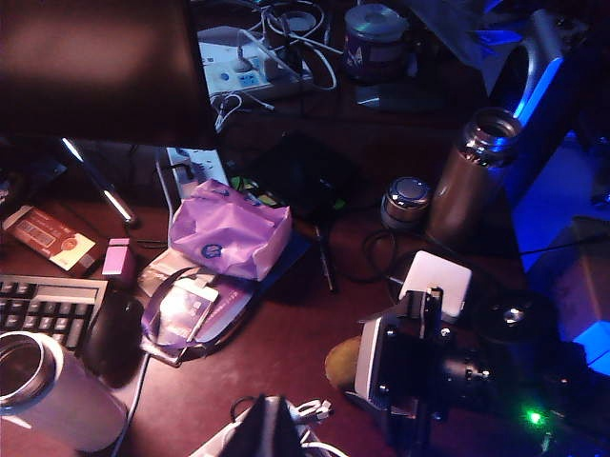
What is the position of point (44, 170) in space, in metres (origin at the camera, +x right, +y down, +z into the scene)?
(-0.433, -0.095, 0.701)

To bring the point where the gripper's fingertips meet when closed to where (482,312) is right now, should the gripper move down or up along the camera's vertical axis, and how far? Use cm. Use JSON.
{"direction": "down", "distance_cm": 3.1}

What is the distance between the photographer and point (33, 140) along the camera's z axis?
715mm

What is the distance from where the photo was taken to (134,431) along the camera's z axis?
493mm

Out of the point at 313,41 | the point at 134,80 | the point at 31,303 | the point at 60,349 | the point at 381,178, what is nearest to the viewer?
the point at 60,349

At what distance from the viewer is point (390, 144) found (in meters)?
0.78

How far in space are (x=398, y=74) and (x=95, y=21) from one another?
0.60m

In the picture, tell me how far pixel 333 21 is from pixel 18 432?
0.96 meters

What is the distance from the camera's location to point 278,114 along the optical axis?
81.2 cm

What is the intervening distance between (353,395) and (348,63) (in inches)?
25.02

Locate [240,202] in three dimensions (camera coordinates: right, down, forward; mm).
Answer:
(-96, -36, 574)

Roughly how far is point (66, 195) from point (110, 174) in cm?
7.3

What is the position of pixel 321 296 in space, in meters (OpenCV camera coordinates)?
(0.012, 0.093, 0.599)

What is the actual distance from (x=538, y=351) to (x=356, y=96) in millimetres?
646

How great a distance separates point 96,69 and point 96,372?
0.34 meters

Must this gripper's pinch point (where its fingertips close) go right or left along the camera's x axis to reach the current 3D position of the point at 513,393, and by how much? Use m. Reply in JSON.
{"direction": "right", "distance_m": 0.171}

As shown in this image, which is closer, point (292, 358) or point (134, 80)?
point (134, 80)

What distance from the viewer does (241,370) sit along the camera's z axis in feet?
1.76

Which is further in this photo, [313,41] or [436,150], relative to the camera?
[313,41]

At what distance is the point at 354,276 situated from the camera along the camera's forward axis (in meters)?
0.62

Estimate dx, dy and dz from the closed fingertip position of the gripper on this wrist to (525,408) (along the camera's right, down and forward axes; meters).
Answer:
(0.181, 0.107, 0.256)

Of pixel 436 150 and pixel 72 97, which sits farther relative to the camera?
pixel 436 150

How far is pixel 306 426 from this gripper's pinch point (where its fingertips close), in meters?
0.36

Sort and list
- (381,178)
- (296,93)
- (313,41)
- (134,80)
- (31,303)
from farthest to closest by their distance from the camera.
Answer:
1. (313,41)
2. (296,93)
3. (381,178)
4. (31,303)
5. (134,80)

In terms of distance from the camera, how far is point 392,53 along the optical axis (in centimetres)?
82.5

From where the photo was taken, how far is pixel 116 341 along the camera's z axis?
51.5 centimetres

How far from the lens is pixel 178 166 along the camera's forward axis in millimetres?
620
